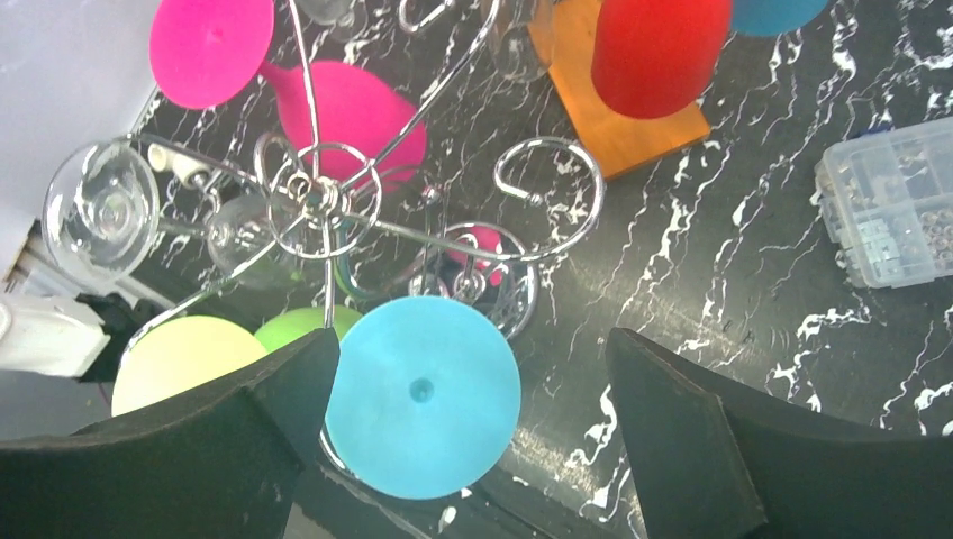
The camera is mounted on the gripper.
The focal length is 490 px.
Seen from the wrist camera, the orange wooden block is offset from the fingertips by 0.159 meters right.
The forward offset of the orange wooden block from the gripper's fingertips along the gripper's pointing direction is 0.346 meters.
